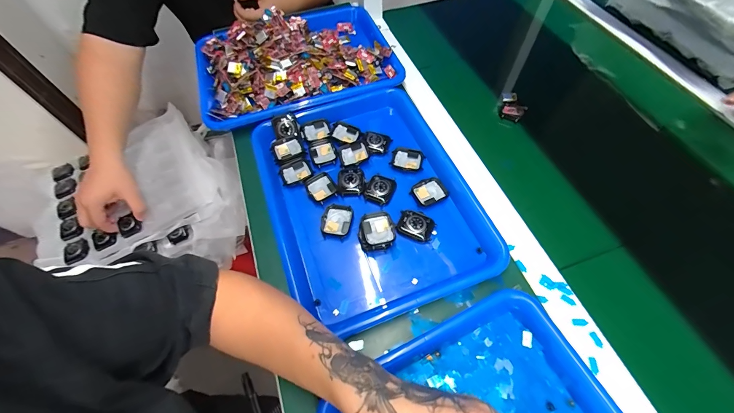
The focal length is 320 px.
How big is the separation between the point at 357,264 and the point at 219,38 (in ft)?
1.585

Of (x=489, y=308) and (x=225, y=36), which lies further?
(x=225, y=36)

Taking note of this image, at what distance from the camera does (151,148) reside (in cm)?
68.7

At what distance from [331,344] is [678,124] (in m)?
0.715

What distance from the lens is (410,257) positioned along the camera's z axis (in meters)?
0.387

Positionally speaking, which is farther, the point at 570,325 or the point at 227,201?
the point at 227,201

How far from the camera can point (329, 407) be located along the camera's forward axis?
303 millimetres

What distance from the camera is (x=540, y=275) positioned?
373 millimetres

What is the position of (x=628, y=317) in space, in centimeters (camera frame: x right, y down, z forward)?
(32.9, 14.0, 39.6)

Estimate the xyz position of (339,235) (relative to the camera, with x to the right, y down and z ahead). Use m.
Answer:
(-0.035, 0.037, 0.399)

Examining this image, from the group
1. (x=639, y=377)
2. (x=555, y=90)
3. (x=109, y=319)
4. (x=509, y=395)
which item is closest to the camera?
(x=109, y=319)

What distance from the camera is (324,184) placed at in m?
0.443

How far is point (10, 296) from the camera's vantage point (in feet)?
0.683

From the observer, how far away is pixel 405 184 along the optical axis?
0.436m

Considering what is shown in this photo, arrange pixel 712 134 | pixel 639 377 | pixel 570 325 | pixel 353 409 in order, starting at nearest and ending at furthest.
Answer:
pixel 353 409 < pixel 570 325 < pixel 639 377 < pixel 712 134

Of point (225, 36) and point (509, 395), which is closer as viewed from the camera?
point (509, 395)

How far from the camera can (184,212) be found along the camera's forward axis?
2.000 ft

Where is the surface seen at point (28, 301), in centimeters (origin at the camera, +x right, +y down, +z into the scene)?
(-23.0, 6.5, 21.4)

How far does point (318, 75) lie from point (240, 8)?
0.363 m

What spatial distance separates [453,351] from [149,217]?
0.589m

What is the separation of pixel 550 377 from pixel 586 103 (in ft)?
5.503

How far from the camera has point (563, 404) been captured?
11.94 inches

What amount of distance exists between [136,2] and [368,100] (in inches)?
22.37
